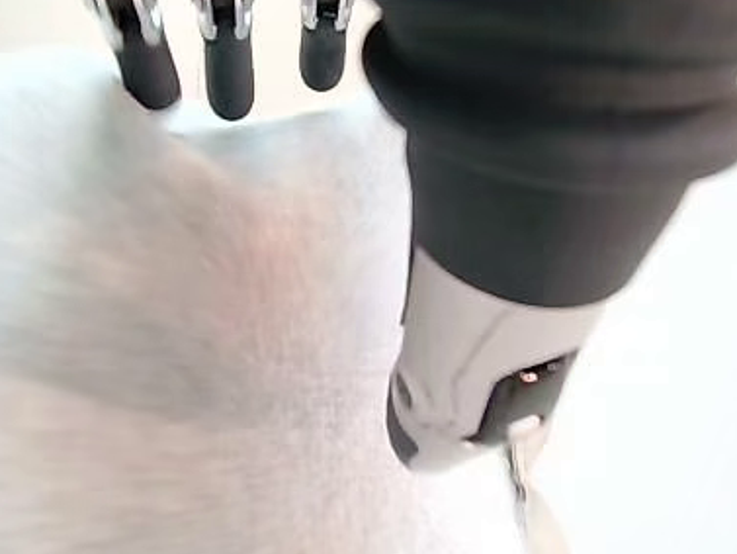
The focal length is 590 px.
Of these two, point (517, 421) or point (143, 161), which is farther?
point (143, 161)

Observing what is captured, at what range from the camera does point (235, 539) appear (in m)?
0.15

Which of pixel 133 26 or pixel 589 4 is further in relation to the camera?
pixel 133 26

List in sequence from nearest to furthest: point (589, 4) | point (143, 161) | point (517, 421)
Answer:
1. point (589, 4)
2. point (517, 421)
3. point (143, 161)

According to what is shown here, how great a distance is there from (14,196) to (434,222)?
0.333 feet

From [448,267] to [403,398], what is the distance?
0.117ft

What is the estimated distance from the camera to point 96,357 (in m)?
0.14

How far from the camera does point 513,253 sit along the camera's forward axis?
7.0 cm

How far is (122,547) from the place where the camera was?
12.3 cm

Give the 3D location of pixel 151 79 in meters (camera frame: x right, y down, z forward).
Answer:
(-0.057, -0.051, 0.145)

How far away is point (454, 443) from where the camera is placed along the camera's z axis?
0.10 m

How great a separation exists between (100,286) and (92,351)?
15mm

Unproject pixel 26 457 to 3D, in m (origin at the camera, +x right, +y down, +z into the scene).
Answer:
(-0.068, 0.035, 0.113)

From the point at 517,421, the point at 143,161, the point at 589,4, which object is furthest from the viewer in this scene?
the point at 143,161

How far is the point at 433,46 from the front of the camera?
5.8cm

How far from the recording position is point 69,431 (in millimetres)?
123

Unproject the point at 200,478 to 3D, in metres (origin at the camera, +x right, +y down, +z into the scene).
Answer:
(-0.042, 0.049, 0.146)

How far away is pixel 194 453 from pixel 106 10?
0.11 metres

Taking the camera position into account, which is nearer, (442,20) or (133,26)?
(442,20)

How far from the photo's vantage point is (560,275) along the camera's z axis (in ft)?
0.24

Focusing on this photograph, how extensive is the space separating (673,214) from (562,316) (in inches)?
0.71

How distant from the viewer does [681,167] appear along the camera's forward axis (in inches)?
2.49

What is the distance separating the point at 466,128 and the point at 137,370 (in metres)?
0.11
